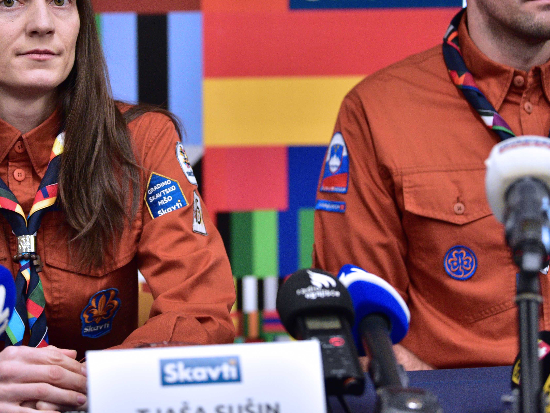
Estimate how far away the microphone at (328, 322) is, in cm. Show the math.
Edge pixels: (309, 268), (329, 394)
Physical span across the view ~ 12.9 cm
Span in the image = sqrt((329 - 309)**2 + (394 - 268)**2) = 128 px
Focal length ~ 2060 px
Distance from the camera = focal length * physical span / span in the image = 2060 * 12.9 / 128 = 207.6 cm
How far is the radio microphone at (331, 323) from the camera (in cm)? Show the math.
Edge pixels: (302, 269), (344, 395)
Physical span across the view ~ 13.3 cm
Span in the image = sqrt((344 - 302)**2 + (395 - 269)**2) = 133 px
Distance from the camera = focal length * physical span / span in the image = 2060 * 13.3 / 133 = 206.0 cm
